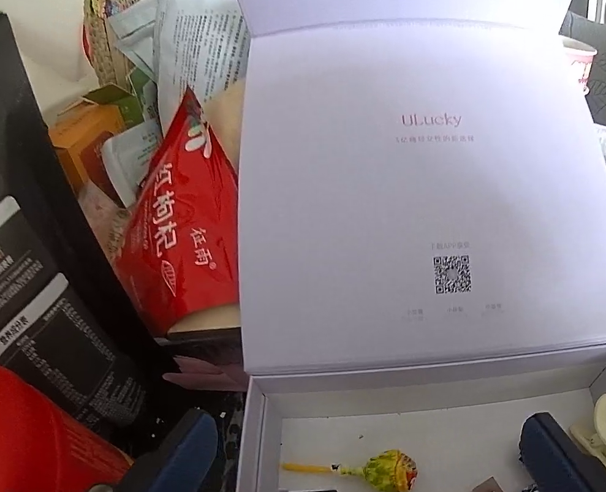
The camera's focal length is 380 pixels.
What is the distance between the camera and the red packet at pixel (176, 233)? Use meters. 0.217m
the depth at the lollipop at pixel (389, 471)? Use meters. 0.167m
what is distance of point (493, 206) to the camera
Use meters. 0.181m
Calculate the distance from the red packet at pixel (176, 233) to point (309, 114). Use meters. 0.103m
i need the depth for point (464, 294)
Use meters. 0.176m
I'd like the distance from the camera to point (318, 115). Use meters. 0.211m
How much more remote from the camera is point (309, 114) than point (381, 313)? Use meters. 0.030m
